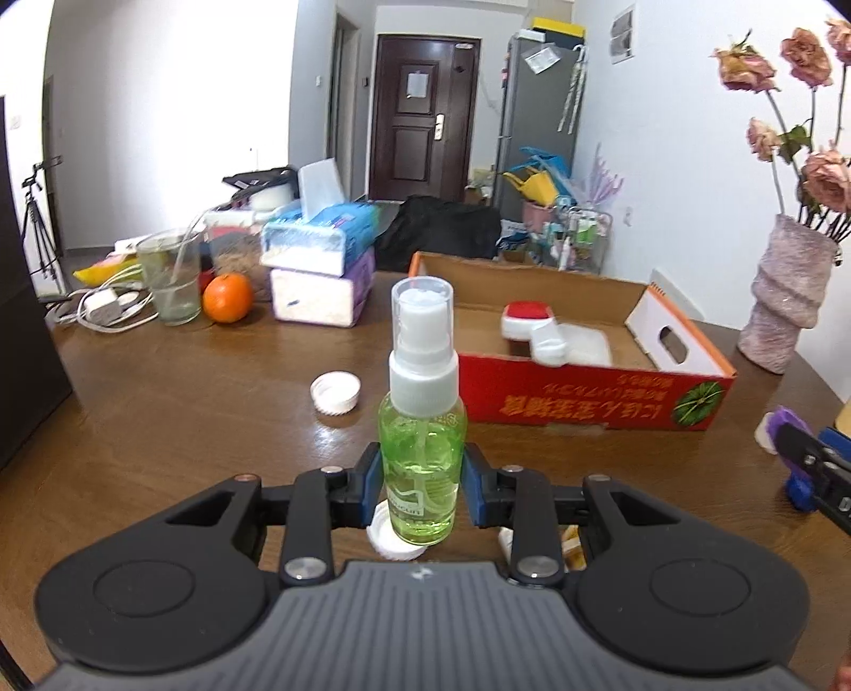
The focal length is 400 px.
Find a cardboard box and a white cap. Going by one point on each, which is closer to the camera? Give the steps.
Cardboard box: at (660, 382), depth ≈ 30.2 cm
White cap: at (424, 358), depth ≈ 10.9 cm
Depths: 10.9 < 30.2
Closer: white cap
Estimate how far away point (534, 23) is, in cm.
213.5
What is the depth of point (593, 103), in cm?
207.4
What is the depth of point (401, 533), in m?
0.152
